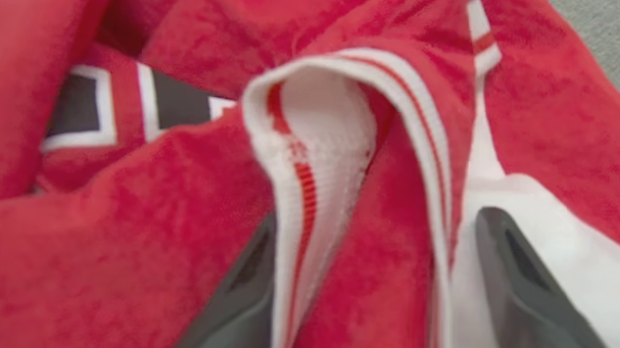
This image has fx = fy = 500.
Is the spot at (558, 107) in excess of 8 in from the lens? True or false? false
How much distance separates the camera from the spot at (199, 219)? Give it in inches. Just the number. 4.1
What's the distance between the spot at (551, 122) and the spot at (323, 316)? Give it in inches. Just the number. 2.9
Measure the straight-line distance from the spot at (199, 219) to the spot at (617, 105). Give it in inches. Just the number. 4.0
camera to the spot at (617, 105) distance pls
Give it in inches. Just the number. 4.5
